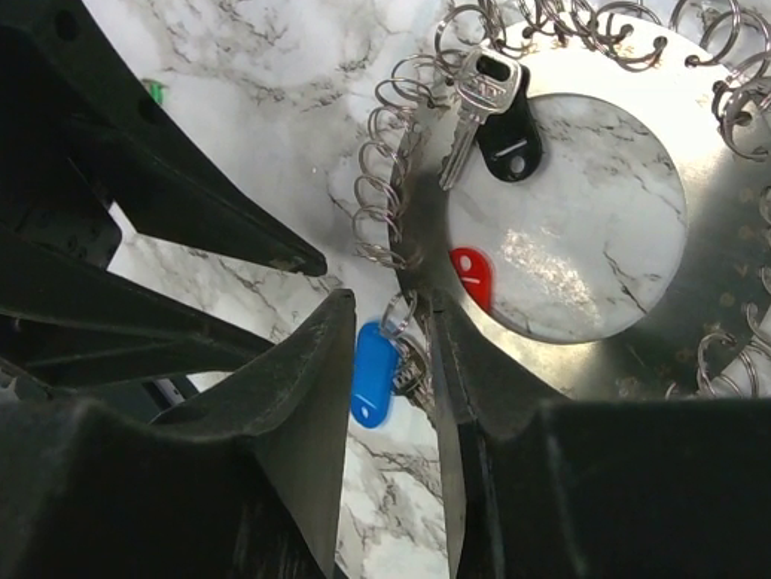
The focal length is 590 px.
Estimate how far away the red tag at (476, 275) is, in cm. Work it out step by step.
Actual size ≈ 2.3 cm
Edge pixels: (463, 248), (490, 302)
Apparent size = √((490 − 463)² + (302 − 248)²) = 60 px
Depth = focal length × actual size ÷ apparent size = 590 × 2.3 ÷ 60 = 22.6 cm
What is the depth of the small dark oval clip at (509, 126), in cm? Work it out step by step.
Actual size ≈ 2.1 cm
Edge pixels: (476, 132), (533, 122)
Apparent size = √((533 − 476)² + (132 − 122)²) = 58 px
Depth = focal length × actual size ÷ apparent size = 590 × 2.1 ÷ 58 = 21.4 cm
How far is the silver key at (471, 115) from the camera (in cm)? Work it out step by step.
Actual size ≈ 5.2 cm
Edge pixels: (439, 180), (501, 55)
Apparent size = √((501 − 439)² + (180 − 55)²) = 140 px
Depth = focal length × actual size ÷ apparent size = 590 × 5.2 ÷ 140 = 21.9 cm
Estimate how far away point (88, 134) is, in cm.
16.9
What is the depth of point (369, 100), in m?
0.248
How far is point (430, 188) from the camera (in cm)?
23.1
